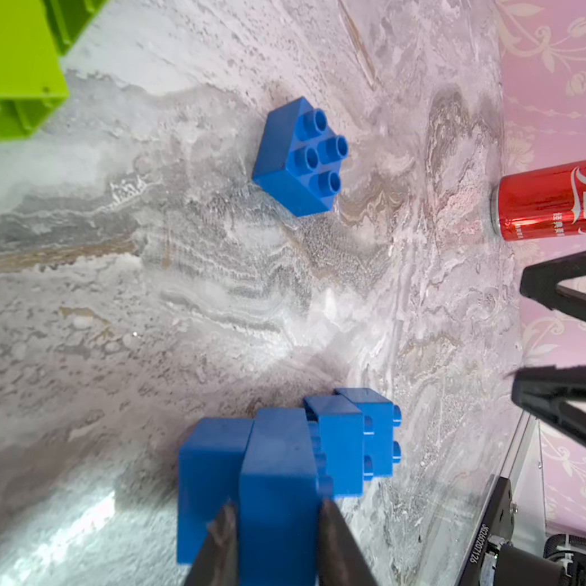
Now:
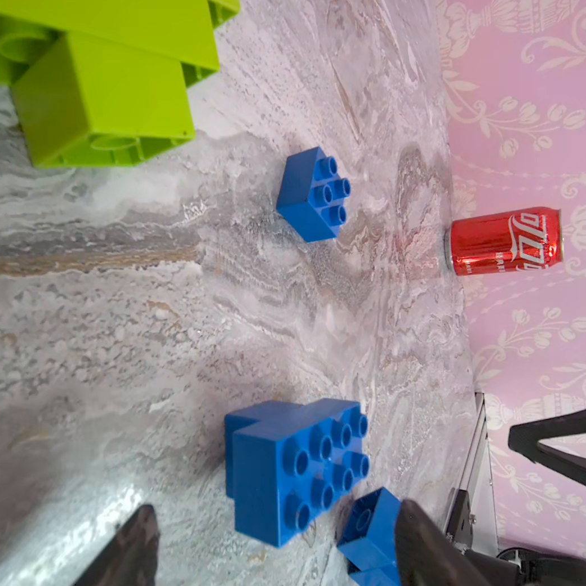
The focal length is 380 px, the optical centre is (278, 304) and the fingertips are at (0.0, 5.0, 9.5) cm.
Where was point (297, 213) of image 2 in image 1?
[277, 183]
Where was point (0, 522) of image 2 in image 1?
out of view
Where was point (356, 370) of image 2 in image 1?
[366, 361]
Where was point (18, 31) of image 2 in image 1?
out of view
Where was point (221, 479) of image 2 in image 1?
[174, 504]
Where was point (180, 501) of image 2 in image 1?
[118, 536]
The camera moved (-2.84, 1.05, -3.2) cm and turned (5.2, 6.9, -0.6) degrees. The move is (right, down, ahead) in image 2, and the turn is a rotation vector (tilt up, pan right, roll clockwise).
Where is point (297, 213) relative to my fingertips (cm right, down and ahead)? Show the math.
Match in image 1: (277, 183)
Lens distortion: small
Without the rotation = (277, 183) rotated by (-5.2, -6.9, 0.6) degrees = (233, 219)
Parallax in x = 233 − 297 = -64 px
Pixels from centre = 233 − 278 = -45 px
Depth = (focal length × move right − pixels from centre × move ahead) / parallax = (380 × (-2.84) − (-45) × (-3.2)) / (-64) = (-1079.2 − 144) / (-64) = -1223.2 / (-64) = 19.1 cm
Right of the camera ≈ 0.9 cm
Down from the camera ≈ -4.3 cm
Offset = (right, down, depth) − fingertips = (0.9, -4.3, 19.1) − (0.0, 5.0, 9.5) = (0.9, -9.3, 9.6) cm
If I closed now, would that point be between the fingertips? no
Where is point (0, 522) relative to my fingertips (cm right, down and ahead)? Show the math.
Match in image 1: out of view, so can't triangulate
Depth ≈ 9.3 cm
Right of the camera ≈ -6.8 cm
Down from the camera ≈ 5.0 cm
Offset = (right, down, depth) − fingertips = (-6.8, 5.0, 9.3) − (0.0, 5.0, 9.5) = (-6.8, 0.0, -0.2) cm
If I closed now, would that point be between the fingertips? no
